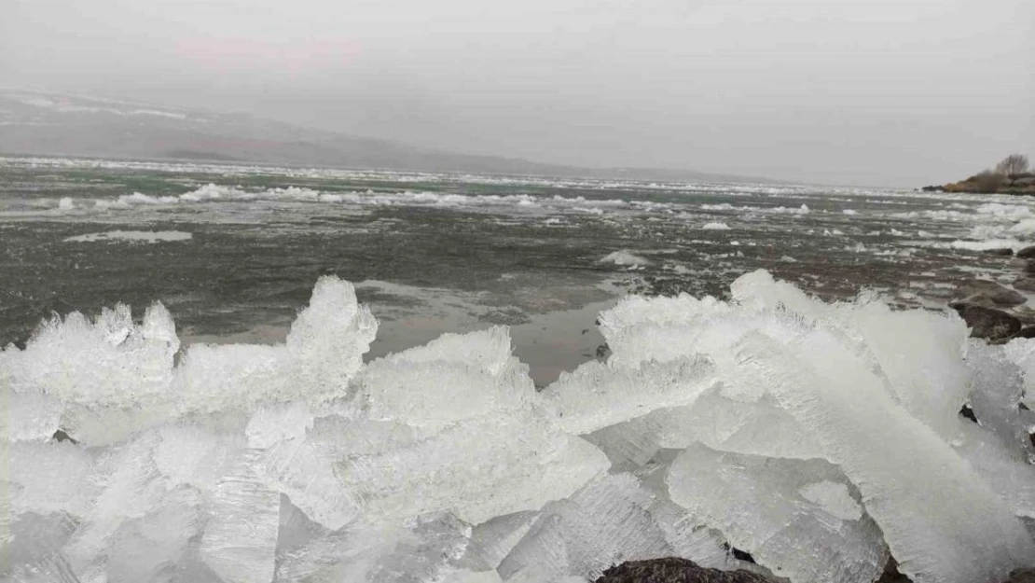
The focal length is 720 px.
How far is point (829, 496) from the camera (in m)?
1.277
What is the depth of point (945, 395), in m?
1.435
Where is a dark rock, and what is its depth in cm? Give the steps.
Location: (990, 292)
Edges: (958, 287), (1027, 299)
Size in pixels = sqrt((1027 - 958)^2 + (299 - 287)^2) = 70 px
Physical size: about 32.8 cm
Distance = focal length * physical size / size in pixels = 720 * 32.8 / 70 = 337.4 cm
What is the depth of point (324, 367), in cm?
143.1
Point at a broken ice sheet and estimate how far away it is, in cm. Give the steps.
Location: (476, 470)
Edges: (347, 487), (601, 453)
Size in pixels = sqrt((601 - 347)^2 + (487 - 453)^2) = 256 px
Physical size: about 44.0 cm
Distance = focal length * physical size / size in pixels = 720 * 44.0 / 256 = 123.8 cm
